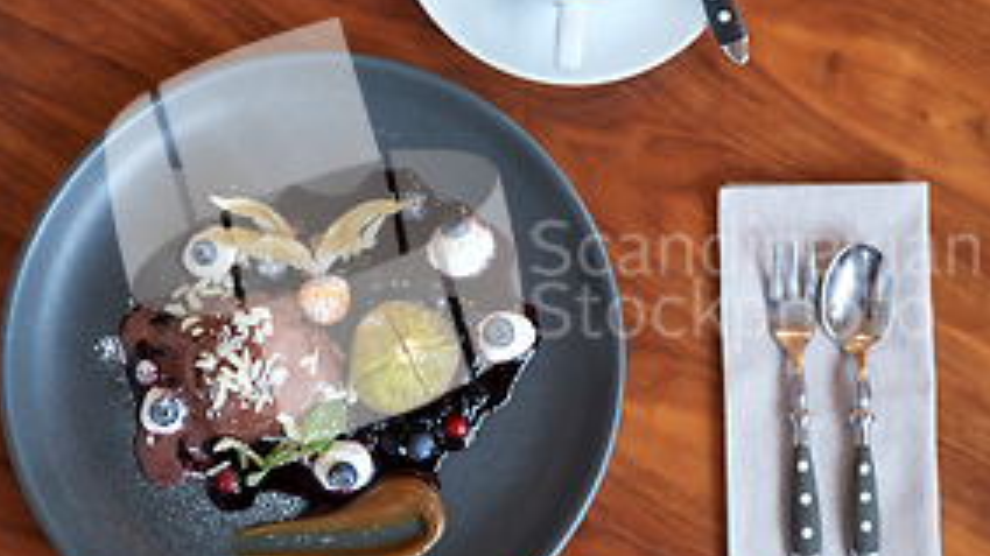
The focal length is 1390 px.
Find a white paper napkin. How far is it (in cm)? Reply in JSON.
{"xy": [830, 403], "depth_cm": 63.6}
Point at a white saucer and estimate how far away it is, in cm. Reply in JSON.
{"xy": [529, 19], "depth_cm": 61.5}
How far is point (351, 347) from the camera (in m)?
0.619
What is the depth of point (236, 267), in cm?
62.1
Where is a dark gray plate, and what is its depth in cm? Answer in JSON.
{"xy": [194, 540], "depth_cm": 61.1}
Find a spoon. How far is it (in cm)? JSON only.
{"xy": [855, 337], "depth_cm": 63.3}
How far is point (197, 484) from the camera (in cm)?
61.3
